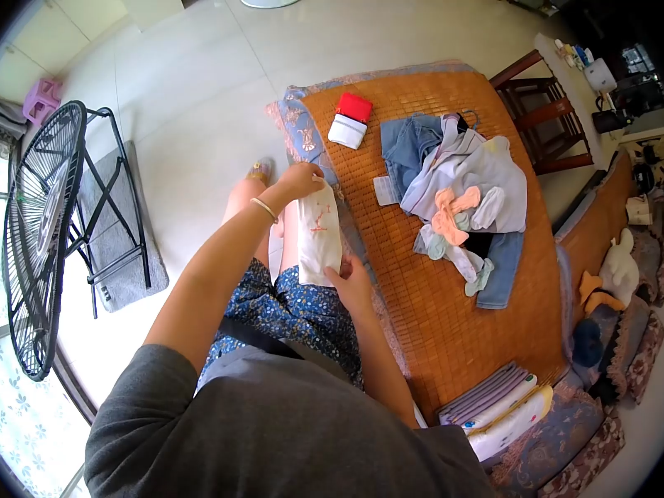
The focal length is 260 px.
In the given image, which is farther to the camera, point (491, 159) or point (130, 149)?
point (130, 149)

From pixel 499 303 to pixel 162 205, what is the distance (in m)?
1.450

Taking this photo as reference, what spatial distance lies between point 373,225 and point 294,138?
32.2cm

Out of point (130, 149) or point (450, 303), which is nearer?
point (450, 303)

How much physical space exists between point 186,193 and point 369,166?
90.5cm

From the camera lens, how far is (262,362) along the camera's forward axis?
0.341m

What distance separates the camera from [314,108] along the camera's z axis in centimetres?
62.4

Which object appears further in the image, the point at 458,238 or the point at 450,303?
the point at 450,303

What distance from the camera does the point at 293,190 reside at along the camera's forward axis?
1.447 ft

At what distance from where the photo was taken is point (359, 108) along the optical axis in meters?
0.603

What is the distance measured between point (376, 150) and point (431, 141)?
149 mm

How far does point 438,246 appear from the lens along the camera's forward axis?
2.037ft

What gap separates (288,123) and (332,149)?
0.510 feet

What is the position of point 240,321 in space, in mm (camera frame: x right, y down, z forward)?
(-182, 144, 471)

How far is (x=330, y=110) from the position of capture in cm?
62.1

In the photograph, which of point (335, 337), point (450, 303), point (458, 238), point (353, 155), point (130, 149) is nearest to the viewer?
point (335, 337)

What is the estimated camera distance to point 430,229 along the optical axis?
0.647 metres

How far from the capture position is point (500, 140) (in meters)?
0.684

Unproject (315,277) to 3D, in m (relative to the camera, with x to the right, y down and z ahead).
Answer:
(-0.033, 0.056, 0.494)

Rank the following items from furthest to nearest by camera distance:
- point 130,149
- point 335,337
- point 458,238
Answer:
point 130,149 > point 458,238 > point 335,337

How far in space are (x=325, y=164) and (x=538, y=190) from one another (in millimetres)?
955

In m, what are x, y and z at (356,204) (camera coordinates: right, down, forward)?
(0.063, -0.116, 0.655)

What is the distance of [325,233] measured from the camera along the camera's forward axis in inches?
20.45
